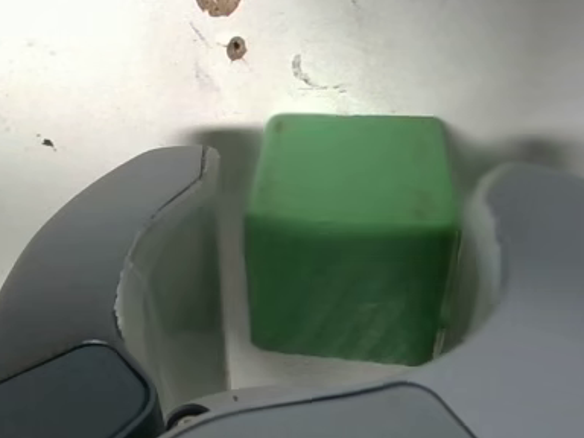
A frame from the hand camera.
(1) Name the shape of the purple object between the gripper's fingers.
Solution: It's green, not purple; a cube.
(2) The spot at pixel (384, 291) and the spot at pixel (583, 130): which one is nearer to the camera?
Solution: The spot at pixel (384, 291)
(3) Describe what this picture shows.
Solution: A green cube sits between the grey fingers of a gripper, above a pale, scuffed surface with a few brown marks.
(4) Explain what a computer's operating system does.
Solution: An operating system manages a computer's hardware and lets other programs run on it.
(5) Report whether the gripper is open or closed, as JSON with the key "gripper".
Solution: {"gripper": "open"}
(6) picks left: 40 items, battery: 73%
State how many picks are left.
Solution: There are 40 items left to pick.
